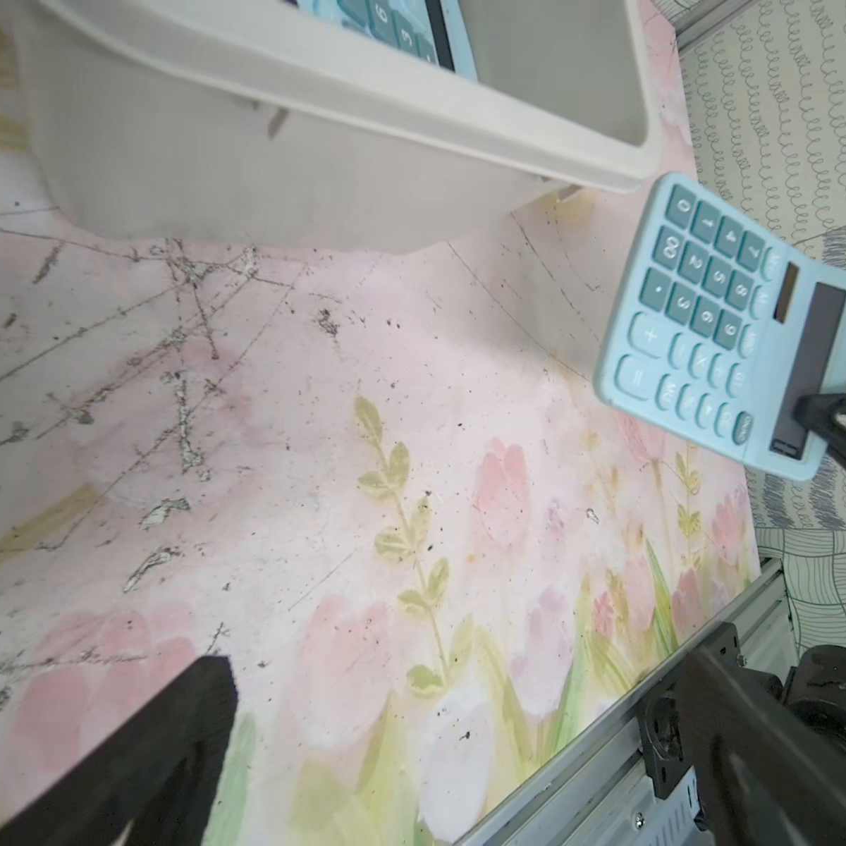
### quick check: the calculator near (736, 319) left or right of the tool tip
right

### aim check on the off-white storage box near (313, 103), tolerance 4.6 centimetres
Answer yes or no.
no

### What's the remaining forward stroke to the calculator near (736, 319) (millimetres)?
184

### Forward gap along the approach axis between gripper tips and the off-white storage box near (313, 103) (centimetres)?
5.0

